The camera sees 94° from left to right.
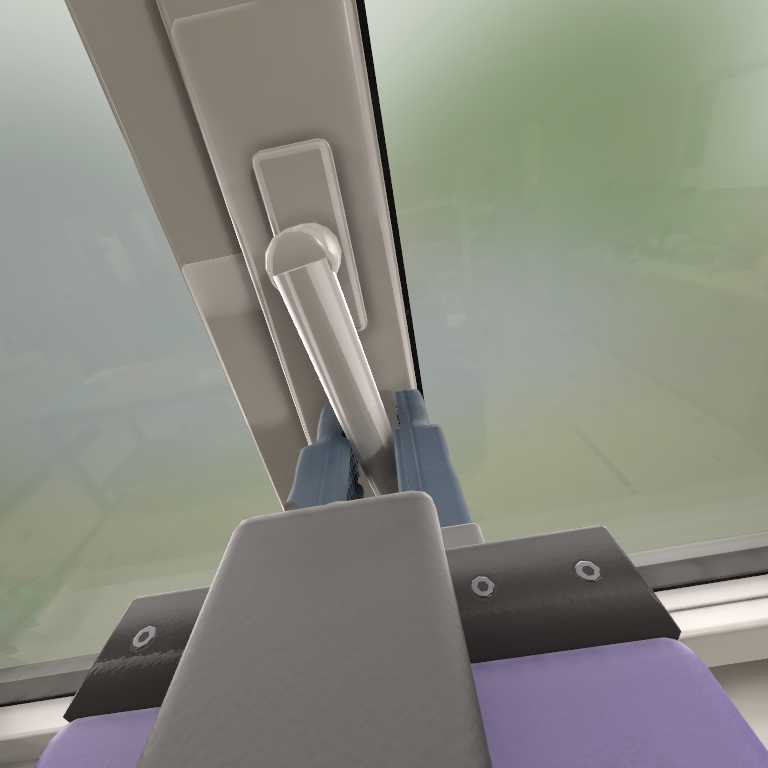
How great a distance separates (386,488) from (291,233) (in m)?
0.094

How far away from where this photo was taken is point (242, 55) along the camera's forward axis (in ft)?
0.380

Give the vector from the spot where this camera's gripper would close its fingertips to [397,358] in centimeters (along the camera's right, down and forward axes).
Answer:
(1.0, -2.9, 0.9)

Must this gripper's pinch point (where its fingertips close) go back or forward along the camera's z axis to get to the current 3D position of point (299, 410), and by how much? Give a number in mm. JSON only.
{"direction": "forward", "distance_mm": 20}

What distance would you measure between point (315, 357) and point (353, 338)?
1.3 centimetres

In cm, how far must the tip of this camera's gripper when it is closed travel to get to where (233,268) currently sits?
9.7

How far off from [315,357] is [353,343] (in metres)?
0.013

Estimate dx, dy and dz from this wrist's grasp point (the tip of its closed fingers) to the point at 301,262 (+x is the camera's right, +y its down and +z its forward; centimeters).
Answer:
(-2.0, -5.2, -5.5)

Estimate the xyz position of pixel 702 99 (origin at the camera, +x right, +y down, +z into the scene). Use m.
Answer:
(0.181, -0.162, 0.204)

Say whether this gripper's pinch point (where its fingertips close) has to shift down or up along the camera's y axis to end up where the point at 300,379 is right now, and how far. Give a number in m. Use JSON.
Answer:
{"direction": "up", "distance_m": 0.019}

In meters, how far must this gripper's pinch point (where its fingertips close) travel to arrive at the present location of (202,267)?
0.107

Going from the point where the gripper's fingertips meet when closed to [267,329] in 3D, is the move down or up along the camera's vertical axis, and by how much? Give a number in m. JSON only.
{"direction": "up", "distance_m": 0.044}

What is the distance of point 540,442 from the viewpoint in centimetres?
30.8

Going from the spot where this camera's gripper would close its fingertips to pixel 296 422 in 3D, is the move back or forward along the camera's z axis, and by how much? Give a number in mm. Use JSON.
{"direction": "forward", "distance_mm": 48}

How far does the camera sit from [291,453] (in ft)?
0.706

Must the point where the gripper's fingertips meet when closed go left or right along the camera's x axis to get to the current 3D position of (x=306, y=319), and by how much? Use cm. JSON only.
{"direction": "left", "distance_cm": 1.9}

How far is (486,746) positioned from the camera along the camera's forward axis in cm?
3.0

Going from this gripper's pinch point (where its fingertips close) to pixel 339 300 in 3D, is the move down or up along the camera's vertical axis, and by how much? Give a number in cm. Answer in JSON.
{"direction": "up", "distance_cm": 4.2}

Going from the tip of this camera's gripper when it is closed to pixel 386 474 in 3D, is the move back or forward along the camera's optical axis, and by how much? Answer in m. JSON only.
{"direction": "back", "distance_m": 0.024}

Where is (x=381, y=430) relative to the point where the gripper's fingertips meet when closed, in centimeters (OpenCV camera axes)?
(0.2, 0.0, -3.1)
